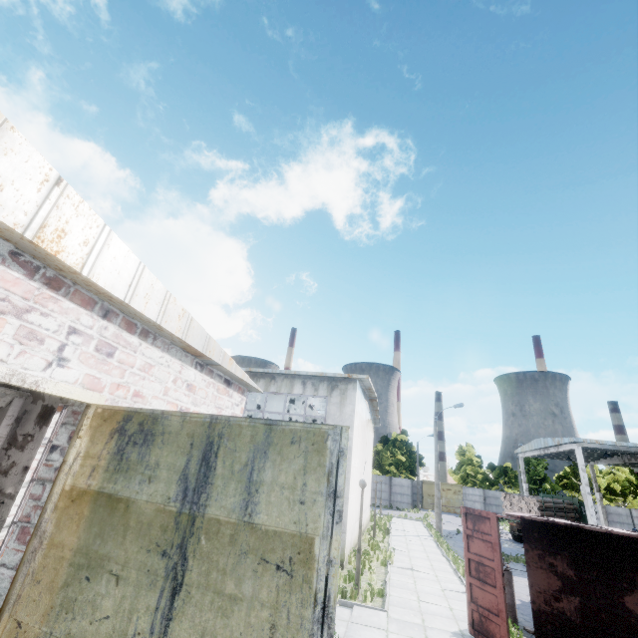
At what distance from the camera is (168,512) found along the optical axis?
8.43ft

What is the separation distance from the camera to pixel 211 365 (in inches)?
214

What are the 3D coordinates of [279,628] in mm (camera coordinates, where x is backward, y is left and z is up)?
(-2037, 251, -1977)

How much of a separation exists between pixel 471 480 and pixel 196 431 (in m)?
65.1

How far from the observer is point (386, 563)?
47.4ft

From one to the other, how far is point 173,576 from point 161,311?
8.90ft

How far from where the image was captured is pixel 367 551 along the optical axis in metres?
15.3

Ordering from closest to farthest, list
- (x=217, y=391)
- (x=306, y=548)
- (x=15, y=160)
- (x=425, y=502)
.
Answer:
1. (x=306, y=548)
2. (x=15, y=160)
3. (x=217, y=391)
4. (x=425, y=502)

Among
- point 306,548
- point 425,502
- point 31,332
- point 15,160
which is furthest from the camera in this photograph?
point 425,502

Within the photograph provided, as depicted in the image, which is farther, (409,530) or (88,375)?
(409,530)

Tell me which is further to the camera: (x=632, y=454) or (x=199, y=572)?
(x=632, y=454)

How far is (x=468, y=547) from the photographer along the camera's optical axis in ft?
30.7

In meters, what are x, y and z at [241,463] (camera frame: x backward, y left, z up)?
(-2.58, 0.62, -1.16)

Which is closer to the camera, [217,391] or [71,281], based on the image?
[71,281]

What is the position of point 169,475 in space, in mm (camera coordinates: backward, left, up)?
(-2709, 1266, -1325)

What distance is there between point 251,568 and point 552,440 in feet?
117

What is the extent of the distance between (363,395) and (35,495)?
17822 millimetres

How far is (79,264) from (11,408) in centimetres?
707

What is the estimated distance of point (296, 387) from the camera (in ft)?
55.2

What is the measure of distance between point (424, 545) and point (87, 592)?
2326 centimetres

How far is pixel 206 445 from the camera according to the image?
2.73 meters

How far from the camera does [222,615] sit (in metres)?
2.16

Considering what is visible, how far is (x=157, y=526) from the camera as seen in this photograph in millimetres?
2547
